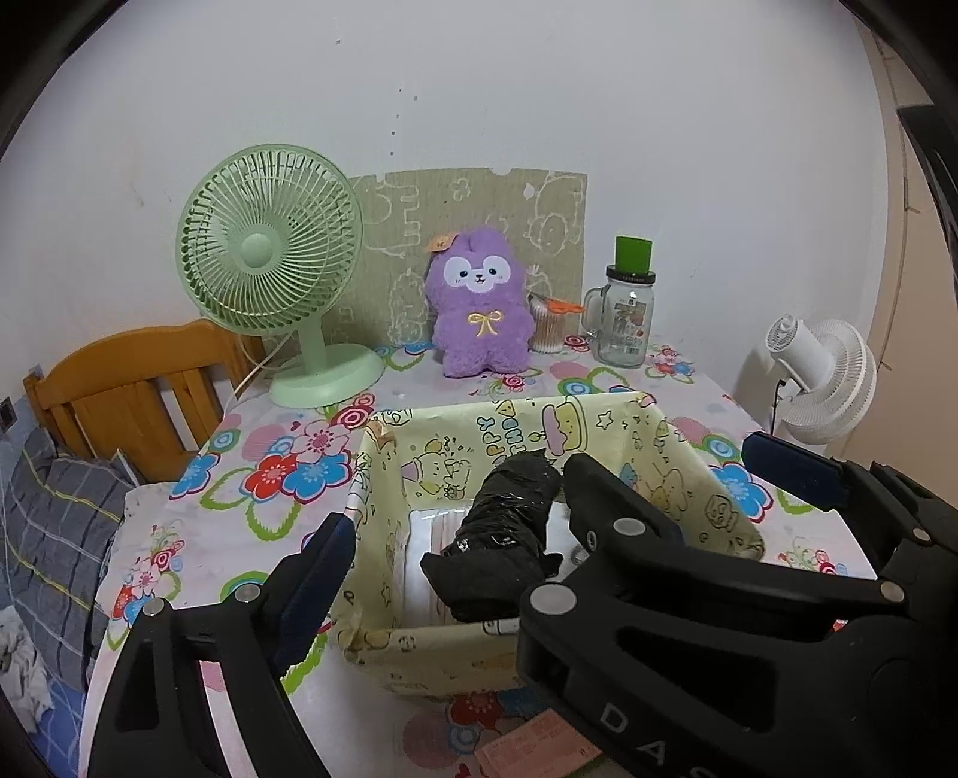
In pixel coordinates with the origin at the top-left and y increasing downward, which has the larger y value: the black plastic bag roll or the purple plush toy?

the black plastic bag roll

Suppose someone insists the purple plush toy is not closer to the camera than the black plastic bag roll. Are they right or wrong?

right

